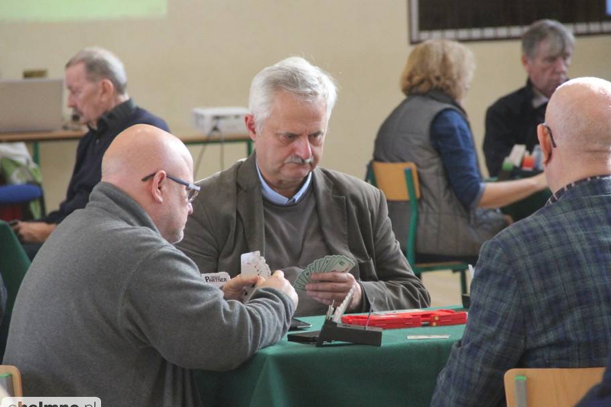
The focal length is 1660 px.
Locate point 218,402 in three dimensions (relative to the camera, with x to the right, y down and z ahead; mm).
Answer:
(-195, 448, 3745)

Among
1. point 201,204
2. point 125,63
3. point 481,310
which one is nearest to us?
point 481,310

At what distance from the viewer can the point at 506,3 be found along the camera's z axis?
1410 centimetres

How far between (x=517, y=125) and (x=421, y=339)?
17.5 ft

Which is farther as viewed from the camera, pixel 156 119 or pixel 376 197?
pixel 156 119

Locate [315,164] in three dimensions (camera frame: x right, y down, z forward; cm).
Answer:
(3, -11, 487)

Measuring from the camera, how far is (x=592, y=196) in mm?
3139

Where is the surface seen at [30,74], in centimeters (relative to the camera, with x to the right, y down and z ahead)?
(-204, -95, 1231)

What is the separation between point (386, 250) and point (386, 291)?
342 mm

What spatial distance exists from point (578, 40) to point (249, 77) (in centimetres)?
303

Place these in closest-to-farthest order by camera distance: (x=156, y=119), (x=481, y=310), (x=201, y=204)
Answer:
(x=481, y=310)
(x=201, y=204)
(x=156, y=119)

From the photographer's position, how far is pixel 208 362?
133 inches

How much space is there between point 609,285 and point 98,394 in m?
1.05

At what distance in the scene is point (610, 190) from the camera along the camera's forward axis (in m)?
3.16

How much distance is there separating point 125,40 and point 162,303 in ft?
32.3

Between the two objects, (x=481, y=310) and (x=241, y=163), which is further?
(x=241, y=163)

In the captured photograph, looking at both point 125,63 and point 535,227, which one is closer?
point 535,227

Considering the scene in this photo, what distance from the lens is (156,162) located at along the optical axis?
3.63m

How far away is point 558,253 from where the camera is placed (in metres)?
2.99

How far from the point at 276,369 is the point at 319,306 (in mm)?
1299

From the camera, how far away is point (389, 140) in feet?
25.7

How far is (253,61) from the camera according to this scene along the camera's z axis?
44.4ft

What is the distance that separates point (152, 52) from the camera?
514 inches
